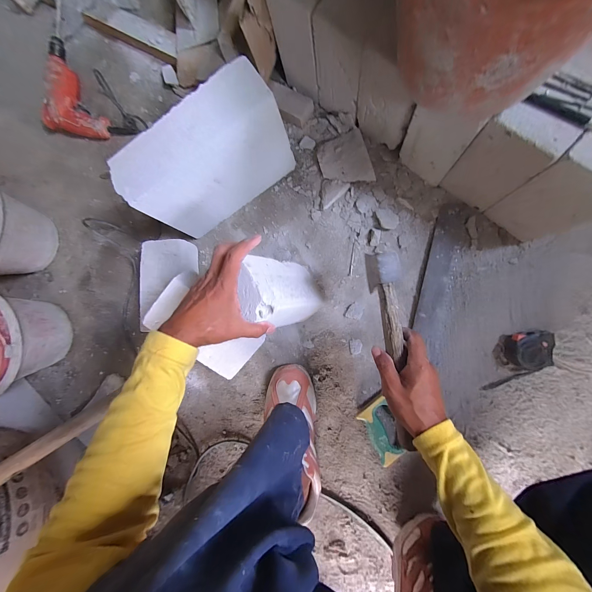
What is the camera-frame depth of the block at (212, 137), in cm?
51.8
